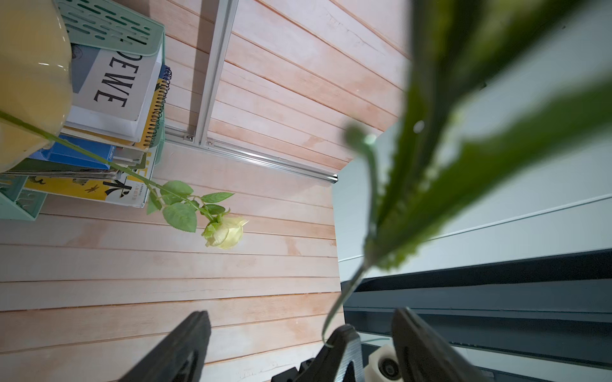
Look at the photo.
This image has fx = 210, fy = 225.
Of the spot at (264,17) and the spot at (143,291), the one sitting further away is the spot at (143,291).
Of the spot at (74,301) and the spot at (227,122), the one sitting further away is the spot at (227,122).
Of the spot at (496,241) and the spot at (100,268), the one sitting further away is the spot at (496,241).
The 3D distance between the spot at (256,66) and the spot at (100,268) comes to 562 mm.
